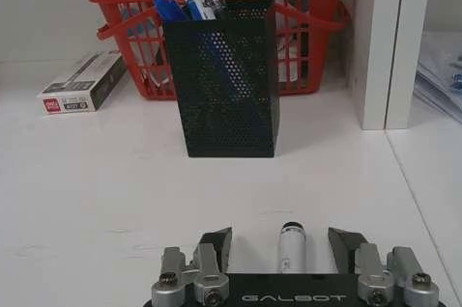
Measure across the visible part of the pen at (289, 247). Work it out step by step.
Real span ≈ 1.5 cm
Opposite edges: (277, 247), (305, 247)
Apparent span = 305 − 277 = 28 px
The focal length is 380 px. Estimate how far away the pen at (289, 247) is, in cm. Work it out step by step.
Distance = focal length × real span ÷ apparent span = 380 × 1.5 ÷ 28 = 20.4 cm
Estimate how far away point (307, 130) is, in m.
0.328
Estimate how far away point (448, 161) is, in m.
0.279
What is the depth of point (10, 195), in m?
0.277
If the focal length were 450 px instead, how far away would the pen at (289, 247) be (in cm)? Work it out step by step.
Distance = focal length × real span ÷ apparent span = 450 × 1.5 ÷ 28 = 24.1 cm
